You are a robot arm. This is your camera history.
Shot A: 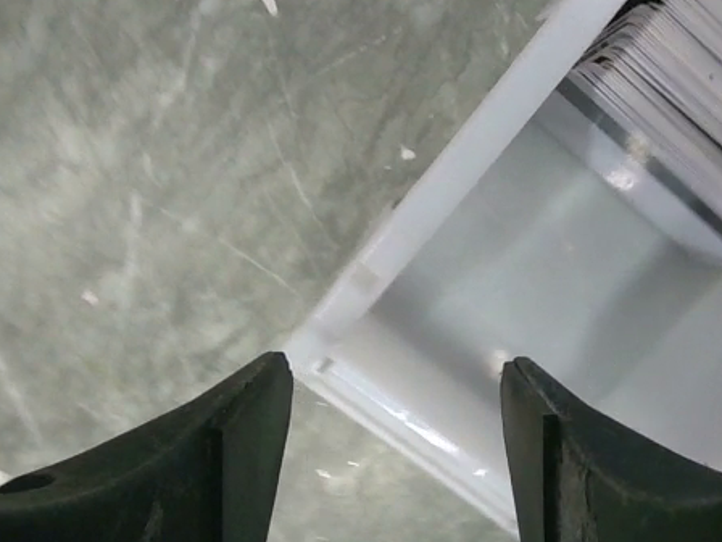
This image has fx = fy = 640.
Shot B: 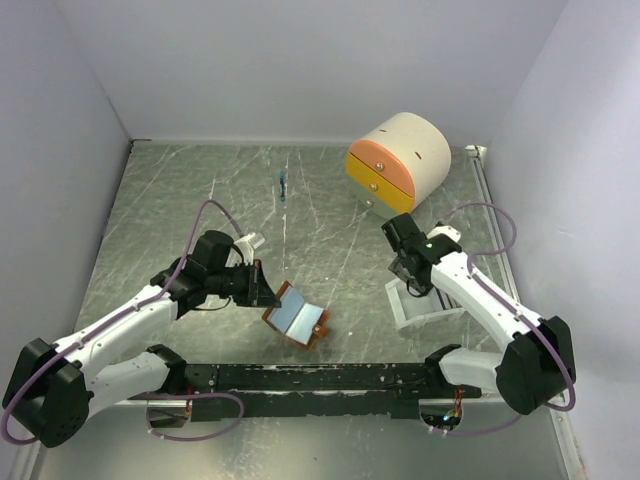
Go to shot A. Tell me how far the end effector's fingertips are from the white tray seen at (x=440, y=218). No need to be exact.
35 mm
